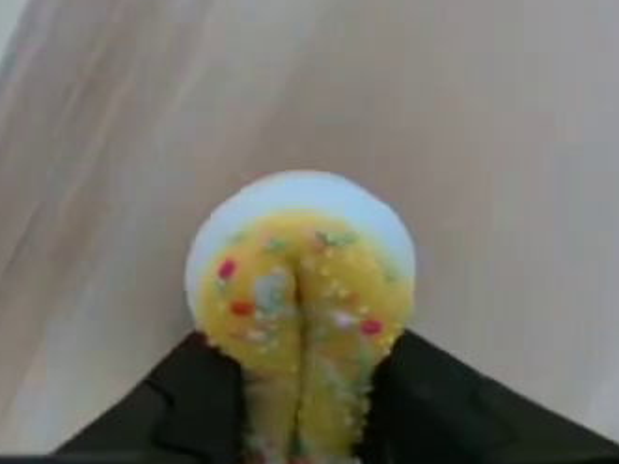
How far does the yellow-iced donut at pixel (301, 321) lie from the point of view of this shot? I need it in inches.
3.3 in or so.

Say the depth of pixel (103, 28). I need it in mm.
The camera is 108 mm from pixel (103, 28).

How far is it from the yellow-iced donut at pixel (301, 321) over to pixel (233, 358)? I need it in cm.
Estimated: 1.1 cm.

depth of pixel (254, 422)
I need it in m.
Close to 0.086 m.

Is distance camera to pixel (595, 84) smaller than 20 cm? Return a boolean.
true

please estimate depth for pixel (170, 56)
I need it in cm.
Roughly 11.3 cm from the viewpoint.

